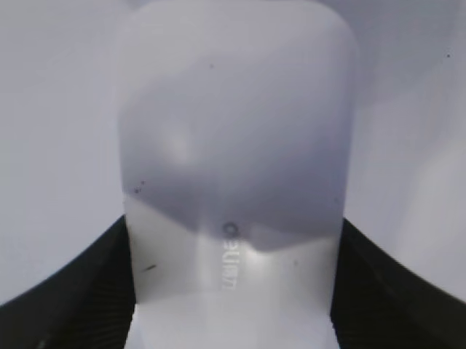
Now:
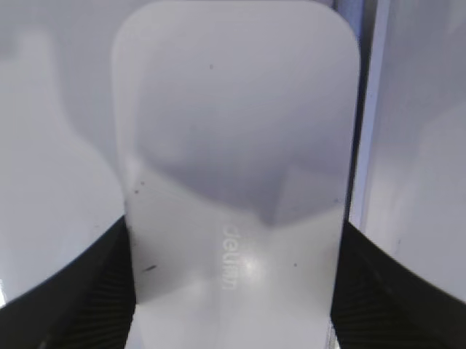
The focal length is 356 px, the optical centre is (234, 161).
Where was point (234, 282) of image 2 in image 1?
moved
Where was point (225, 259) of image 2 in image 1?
moved
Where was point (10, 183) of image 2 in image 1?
[80, 172]
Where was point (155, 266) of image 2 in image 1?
moved
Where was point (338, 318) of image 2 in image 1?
on the gripper
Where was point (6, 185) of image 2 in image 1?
[77, 174]
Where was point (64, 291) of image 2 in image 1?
on the gripper
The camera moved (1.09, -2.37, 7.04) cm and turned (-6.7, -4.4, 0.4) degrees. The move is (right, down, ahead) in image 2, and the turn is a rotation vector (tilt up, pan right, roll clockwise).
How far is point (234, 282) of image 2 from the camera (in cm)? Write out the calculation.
Same point in image 1: it moved, so can't triangulate
Depth ≈ 10.5 cm
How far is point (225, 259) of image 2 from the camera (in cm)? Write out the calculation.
Same point in image 1: it moved, so can't triangulate
Depth ≈ 10.2 cm
